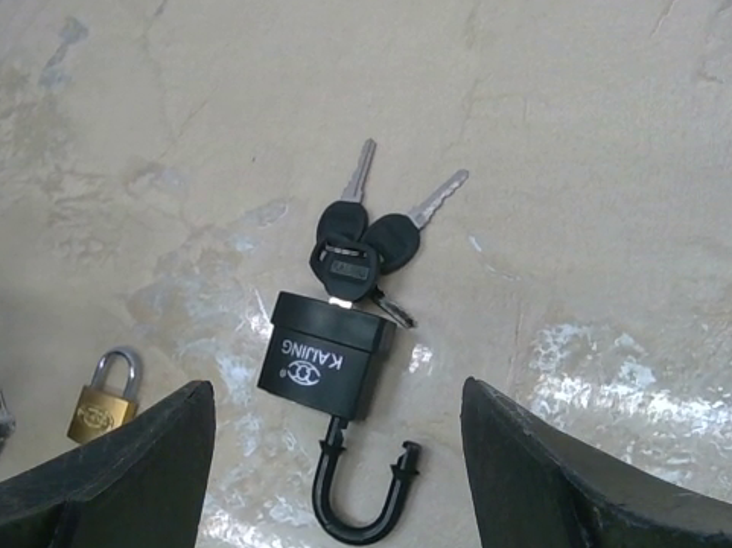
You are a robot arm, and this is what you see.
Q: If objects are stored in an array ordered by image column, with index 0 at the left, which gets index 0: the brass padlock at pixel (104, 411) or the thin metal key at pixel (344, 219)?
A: The brass padlock
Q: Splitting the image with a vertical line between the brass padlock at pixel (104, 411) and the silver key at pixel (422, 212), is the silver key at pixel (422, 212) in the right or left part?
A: Right
